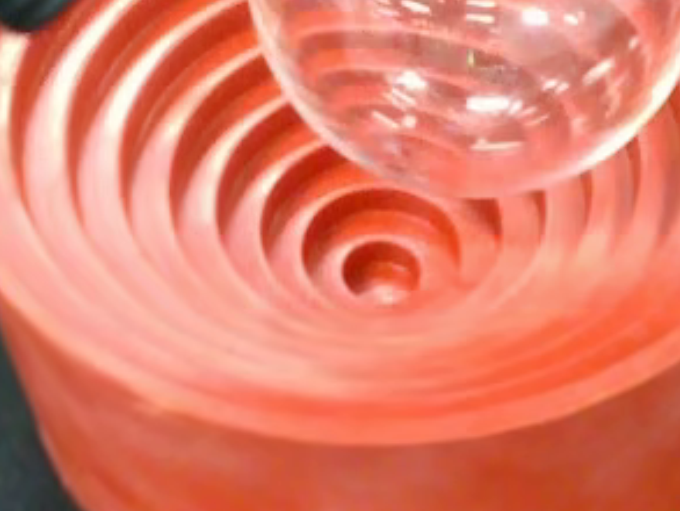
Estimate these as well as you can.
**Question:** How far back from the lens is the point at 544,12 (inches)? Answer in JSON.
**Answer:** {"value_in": 5.1}

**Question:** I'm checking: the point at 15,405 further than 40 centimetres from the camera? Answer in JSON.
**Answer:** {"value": false}

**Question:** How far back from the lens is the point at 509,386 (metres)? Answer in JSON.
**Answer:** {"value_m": 0.132}

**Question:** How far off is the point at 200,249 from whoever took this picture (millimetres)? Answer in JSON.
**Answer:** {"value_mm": 159}

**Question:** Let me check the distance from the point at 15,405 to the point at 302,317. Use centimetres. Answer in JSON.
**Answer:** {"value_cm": 4.7}

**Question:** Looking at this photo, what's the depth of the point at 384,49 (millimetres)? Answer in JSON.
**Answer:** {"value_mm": 133}

